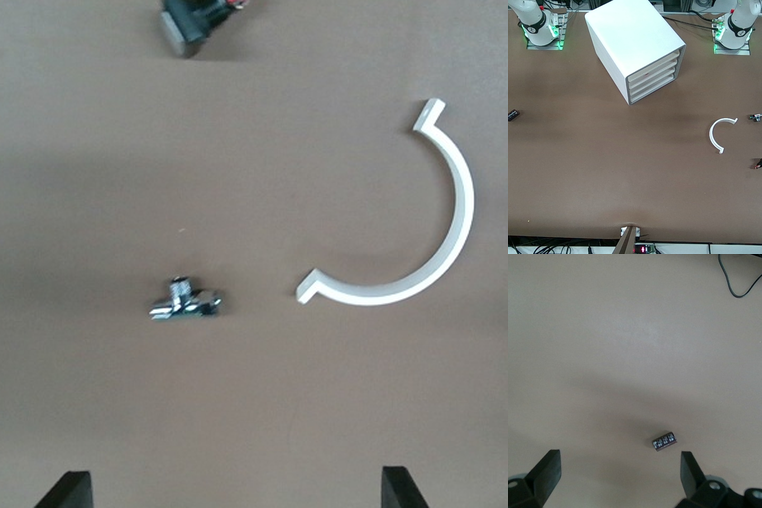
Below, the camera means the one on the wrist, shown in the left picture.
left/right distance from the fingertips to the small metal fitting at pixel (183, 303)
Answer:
About 67 mm left, I think.
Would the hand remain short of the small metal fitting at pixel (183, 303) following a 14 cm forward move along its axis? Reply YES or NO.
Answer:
YES.
